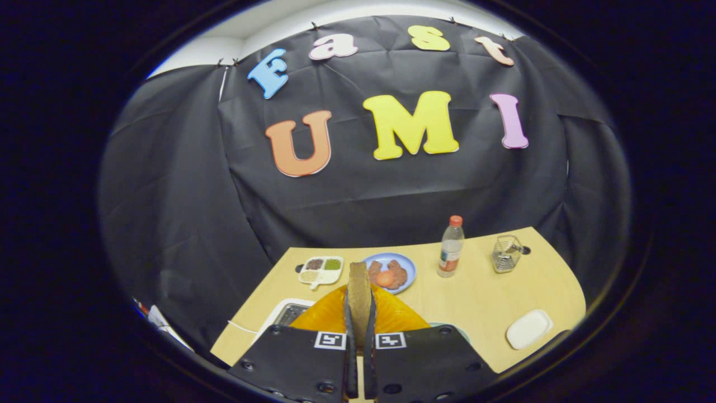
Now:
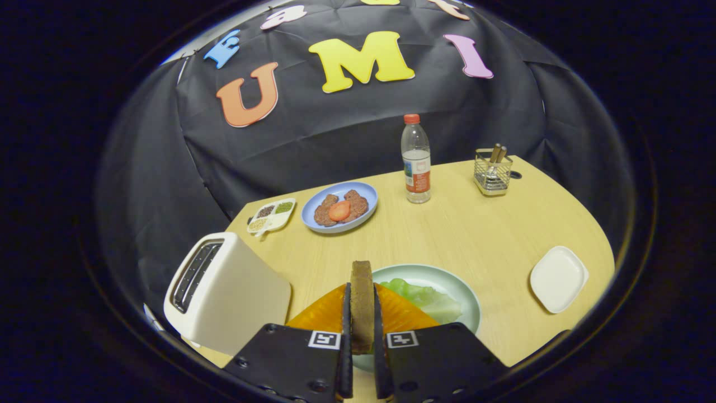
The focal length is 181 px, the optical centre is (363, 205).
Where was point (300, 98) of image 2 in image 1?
[352, 159]
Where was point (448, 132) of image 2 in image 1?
[479, 205]
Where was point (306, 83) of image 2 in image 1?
[358, 144]
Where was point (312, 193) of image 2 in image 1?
[359, 257]
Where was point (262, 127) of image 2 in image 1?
[312, 181]
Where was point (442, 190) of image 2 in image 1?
[465, 266]
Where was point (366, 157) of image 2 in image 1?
[405, 224]
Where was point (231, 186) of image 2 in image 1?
[275, 228]
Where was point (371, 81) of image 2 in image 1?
[419, 152]
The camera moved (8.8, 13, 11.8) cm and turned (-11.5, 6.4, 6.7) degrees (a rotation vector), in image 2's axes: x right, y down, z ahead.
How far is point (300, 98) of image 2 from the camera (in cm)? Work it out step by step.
Match in image 1: (352, 159)
Lens distortion: too large to triangulate
Estimated depth ≈ 52.9 cm
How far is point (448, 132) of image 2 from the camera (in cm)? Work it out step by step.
Match in image 1: (479, 205)
Lens distortion: too large to triangulate
Estimated depth ≈ 60.5 cm
